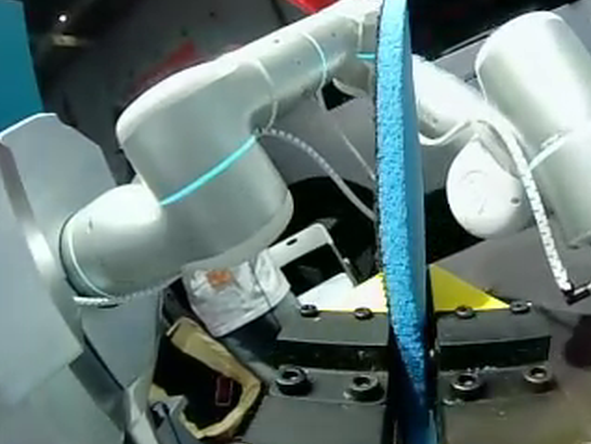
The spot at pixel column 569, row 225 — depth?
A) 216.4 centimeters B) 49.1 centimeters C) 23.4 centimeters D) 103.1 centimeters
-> C
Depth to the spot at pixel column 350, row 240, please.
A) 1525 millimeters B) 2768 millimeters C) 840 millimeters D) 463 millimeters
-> B
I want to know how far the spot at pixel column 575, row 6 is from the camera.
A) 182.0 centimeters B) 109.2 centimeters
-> A
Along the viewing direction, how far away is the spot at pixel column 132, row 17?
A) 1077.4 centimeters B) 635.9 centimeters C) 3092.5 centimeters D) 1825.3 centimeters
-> B
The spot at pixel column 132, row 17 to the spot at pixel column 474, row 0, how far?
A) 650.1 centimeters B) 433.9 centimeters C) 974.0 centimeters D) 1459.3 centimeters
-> A
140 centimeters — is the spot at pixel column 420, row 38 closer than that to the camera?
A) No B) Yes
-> A
